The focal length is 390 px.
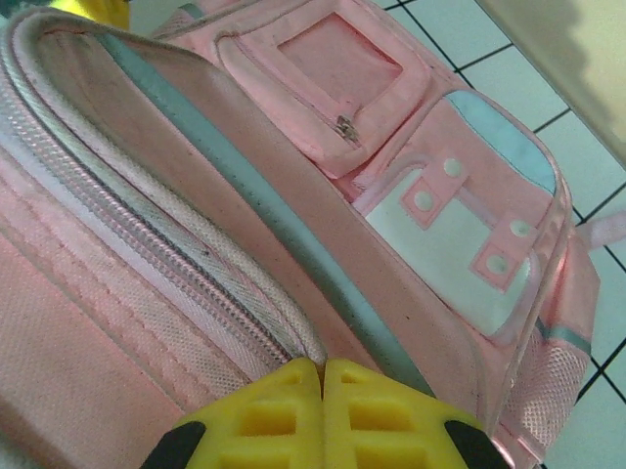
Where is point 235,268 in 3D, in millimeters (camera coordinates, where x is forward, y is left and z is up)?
(94, 19, -7)

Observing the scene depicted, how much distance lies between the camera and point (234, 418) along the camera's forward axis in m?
0.07

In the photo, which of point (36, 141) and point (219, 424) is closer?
point (219, 424)

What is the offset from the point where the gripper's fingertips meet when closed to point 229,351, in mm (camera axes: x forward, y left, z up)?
(3, 23, 6)

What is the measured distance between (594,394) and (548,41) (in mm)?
381

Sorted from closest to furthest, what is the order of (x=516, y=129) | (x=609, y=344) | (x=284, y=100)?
(x=284, y=100)
(x=516, y=129)
(x=609, y=344)

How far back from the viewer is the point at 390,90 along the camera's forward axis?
270 mm

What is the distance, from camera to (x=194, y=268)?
0.09 m

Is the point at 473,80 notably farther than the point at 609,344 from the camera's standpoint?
Yes

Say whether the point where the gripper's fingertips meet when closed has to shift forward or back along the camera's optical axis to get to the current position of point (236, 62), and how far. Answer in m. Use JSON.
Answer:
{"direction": "forward", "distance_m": 0.139}

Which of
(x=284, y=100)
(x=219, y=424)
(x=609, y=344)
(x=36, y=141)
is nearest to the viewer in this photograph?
(x=219, y=424)

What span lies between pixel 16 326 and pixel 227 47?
0.20 metres

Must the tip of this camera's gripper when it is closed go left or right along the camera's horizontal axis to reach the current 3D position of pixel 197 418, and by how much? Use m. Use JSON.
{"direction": "left", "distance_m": 0.022}

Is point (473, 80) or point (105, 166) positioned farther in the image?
point (473, 80)

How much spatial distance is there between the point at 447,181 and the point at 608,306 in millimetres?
229

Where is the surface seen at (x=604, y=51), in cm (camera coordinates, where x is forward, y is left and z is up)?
(40.7, -31.0, 19.9)

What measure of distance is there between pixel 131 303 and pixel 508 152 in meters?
0.27

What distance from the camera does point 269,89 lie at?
23.0 centimetres

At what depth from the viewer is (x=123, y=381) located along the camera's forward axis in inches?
3.97

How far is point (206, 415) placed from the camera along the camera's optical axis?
0.07m

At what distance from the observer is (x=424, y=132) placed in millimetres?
263

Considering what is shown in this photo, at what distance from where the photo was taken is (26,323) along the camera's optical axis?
0.311 feet

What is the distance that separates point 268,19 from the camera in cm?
26.0

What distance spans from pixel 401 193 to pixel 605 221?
27.9 centimetres

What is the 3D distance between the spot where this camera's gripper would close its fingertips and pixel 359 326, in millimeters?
35

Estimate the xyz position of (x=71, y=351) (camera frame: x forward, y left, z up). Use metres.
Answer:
(0.098, 0.062, -0.029)

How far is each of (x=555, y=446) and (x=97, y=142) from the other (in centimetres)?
36.0
